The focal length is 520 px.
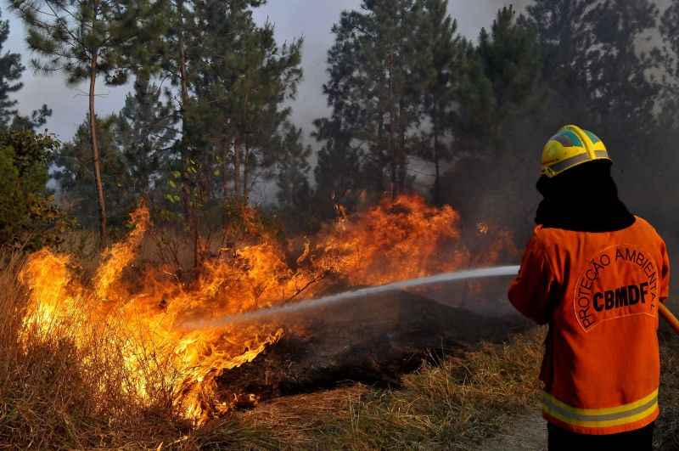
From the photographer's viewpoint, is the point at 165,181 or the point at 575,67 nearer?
the point at 165,181

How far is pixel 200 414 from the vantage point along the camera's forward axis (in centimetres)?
492

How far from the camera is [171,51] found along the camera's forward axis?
1744cm

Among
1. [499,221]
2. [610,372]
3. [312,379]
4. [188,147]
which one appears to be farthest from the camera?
[499,221]

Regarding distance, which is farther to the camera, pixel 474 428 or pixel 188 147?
pixel 188 147

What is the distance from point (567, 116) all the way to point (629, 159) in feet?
12.2

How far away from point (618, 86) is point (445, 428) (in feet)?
90.0

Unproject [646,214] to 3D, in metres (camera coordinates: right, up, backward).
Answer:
(13.00, 0.47, -22.11)

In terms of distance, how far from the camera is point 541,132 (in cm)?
2025

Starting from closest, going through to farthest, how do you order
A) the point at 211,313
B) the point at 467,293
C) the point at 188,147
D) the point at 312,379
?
the point at 312,379 → the point at 211,313 → the point at 467,293 → the point at 188,147

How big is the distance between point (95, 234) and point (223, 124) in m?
7.11

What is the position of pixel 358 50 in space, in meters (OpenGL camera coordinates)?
(0.93, 8.50, -25.36)

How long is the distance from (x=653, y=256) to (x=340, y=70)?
25677 millimetres

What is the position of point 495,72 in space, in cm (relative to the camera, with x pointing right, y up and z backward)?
(586, 575, -1962)

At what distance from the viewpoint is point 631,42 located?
28.5 meters

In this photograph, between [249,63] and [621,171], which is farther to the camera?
[621,171]

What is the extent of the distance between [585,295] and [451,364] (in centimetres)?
403

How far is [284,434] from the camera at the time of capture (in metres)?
4.08

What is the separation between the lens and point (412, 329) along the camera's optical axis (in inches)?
285

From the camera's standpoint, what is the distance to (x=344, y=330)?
697cm

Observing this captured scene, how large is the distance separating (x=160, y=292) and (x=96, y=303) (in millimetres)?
3110

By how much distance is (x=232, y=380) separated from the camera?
5895 mm

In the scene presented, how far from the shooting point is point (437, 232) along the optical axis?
58.2 ft
